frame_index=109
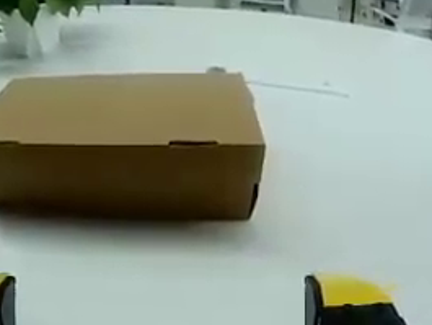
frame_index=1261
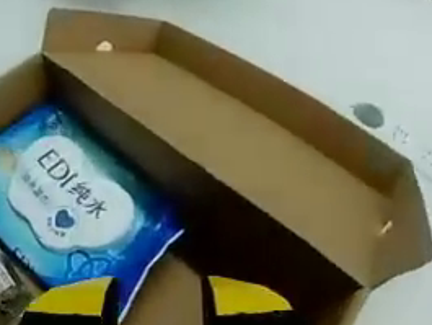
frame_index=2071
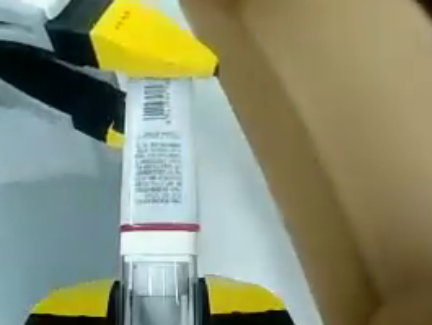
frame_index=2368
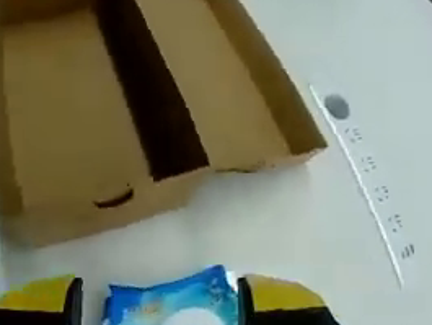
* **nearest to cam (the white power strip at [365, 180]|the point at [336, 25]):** the white power strip at [365, 180]
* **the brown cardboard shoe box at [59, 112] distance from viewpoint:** 332 millimeters
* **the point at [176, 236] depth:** 318 millimeters
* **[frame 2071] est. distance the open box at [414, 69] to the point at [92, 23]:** 209 millimeters
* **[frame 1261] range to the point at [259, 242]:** 195 millimeters
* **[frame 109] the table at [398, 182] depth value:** 393 millimeters
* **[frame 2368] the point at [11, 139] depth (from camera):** 304 millimeters
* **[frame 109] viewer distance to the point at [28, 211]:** 327 millimeters
